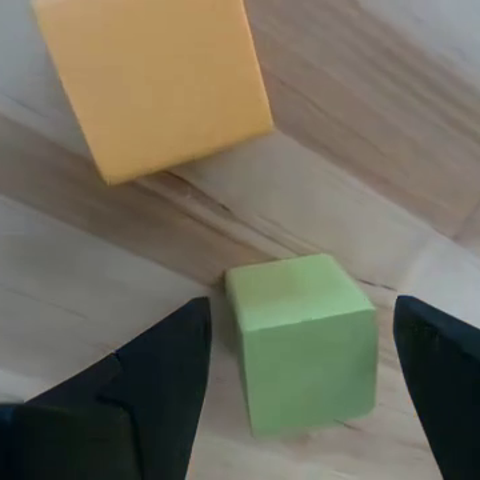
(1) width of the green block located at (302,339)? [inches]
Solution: That'd be about 1.2 inches.
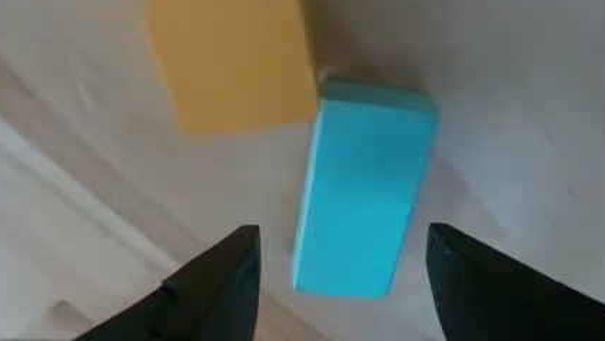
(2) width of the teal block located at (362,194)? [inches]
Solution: That'd be about 1.1 inches.
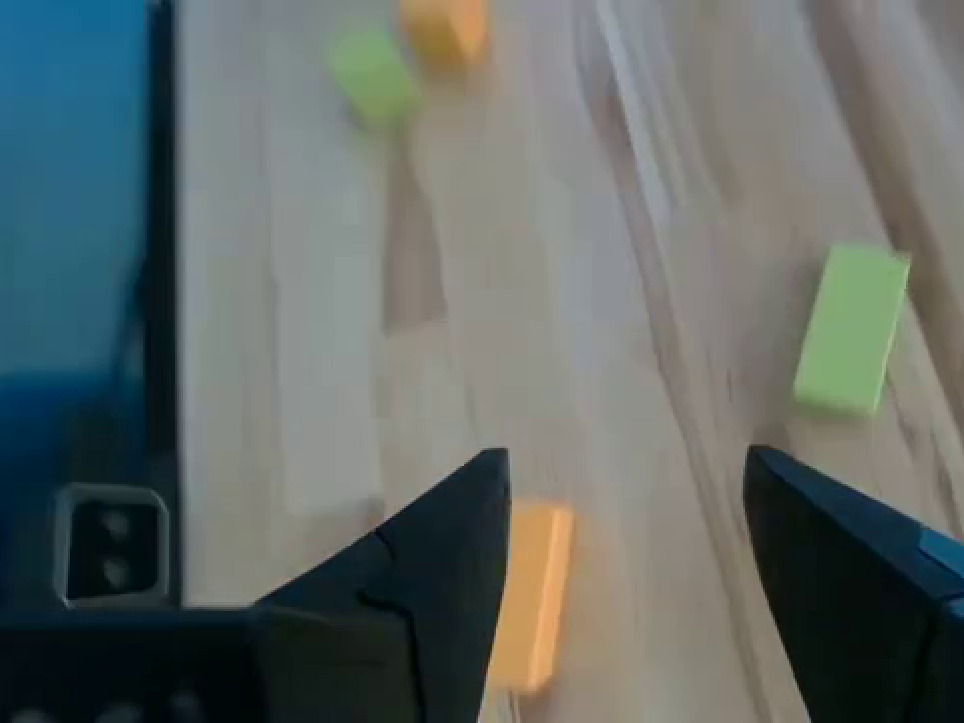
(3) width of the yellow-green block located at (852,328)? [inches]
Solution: That'd be about 1.2 inches.
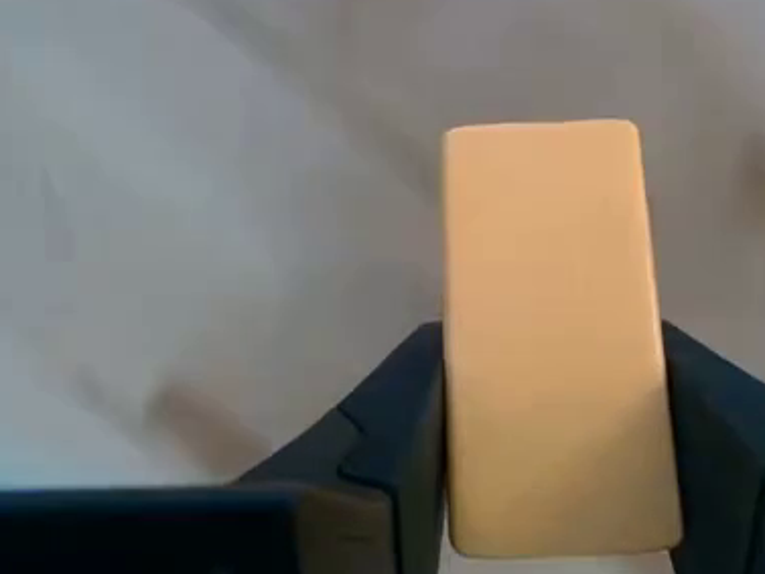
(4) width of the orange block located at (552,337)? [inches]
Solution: That'd be about 1.1 inches.
